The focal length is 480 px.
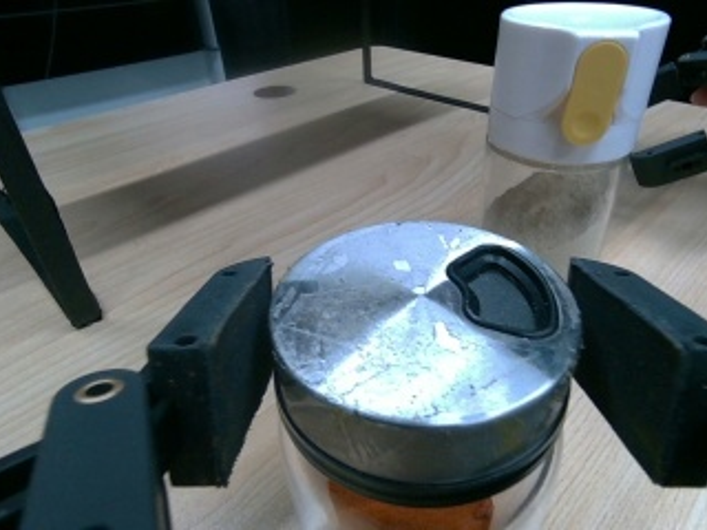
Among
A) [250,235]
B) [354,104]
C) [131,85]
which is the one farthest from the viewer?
[131,85]

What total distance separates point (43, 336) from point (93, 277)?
38mm

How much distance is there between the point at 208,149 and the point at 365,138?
0.377 feet

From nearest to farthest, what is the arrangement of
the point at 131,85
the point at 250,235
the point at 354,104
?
the point at 250,235 < the point at 354,104 < the point at 131,85

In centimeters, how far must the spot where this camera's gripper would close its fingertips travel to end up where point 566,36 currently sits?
7.7

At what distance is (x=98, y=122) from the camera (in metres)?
0.41

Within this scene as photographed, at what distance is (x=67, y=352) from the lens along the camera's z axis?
197 millimetres

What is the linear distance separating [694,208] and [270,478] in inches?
9.76

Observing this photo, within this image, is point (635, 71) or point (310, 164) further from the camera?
point (310, 164)

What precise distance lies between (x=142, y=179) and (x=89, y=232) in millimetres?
64

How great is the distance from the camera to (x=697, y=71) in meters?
0.26

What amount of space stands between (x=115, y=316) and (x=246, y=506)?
0.368 feet

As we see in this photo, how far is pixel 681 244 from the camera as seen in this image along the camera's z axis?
22.3cm

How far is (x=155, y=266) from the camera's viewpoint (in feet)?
0.79

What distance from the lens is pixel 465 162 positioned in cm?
31.9

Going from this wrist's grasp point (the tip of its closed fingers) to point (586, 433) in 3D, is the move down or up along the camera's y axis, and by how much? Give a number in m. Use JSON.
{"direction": "down", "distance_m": 0.045}

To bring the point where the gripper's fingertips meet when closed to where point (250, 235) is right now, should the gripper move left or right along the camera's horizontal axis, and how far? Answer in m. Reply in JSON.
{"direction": "left", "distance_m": 0.069}

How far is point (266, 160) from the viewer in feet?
1.09

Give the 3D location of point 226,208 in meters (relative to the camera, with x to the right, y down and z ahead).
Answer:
(-0.074, -0.033, 0.283)

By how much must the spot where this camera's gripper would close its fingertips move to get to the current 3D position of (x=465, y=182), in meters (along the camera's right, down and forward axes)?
(0.056, -0.059, 0.183)

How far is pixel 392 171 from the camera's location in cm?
31.3

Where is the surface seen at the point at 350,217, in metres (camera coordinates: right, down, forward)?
(-0.002, -0.026, 0.267)

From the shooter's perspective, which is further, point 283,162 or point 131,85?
point 131,85

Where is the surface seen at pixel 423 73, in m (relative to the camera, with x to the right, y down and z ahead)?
(0.070, -0.192, 0.480)

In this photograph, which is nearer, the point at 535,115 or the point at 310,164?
the point at 535,115

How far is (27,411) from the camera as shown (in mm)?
175

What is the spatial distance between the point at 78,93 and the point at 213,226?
1416 millimetres
